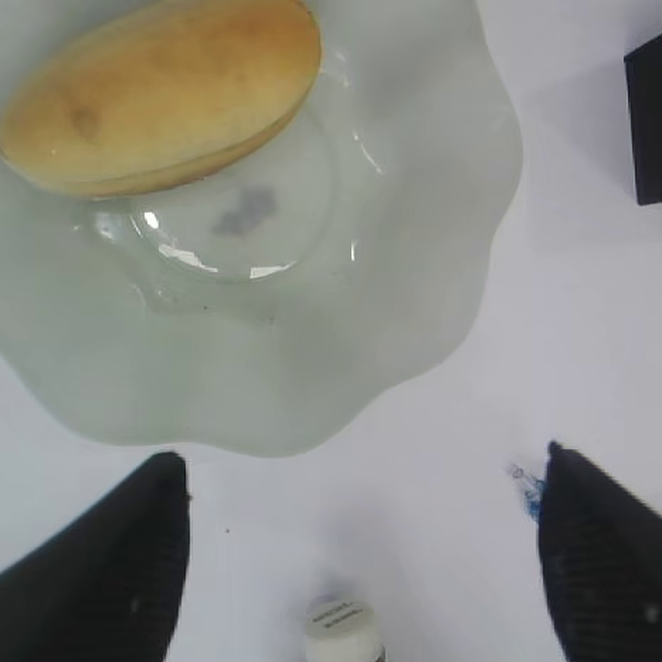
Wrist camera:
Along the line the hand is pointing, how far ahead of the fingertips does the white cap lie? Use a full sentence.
The axial distance from the jaws to the white cap is 111 millimetres.

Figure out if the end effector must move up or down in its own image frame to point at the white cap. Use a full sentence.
Going by the hand-eye camera, the hand must shift toward the white cap down.

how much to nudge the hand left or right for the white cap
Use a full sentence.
Centering the tool tip on the white cap calls for a sideways translation of 7 millimetres left.

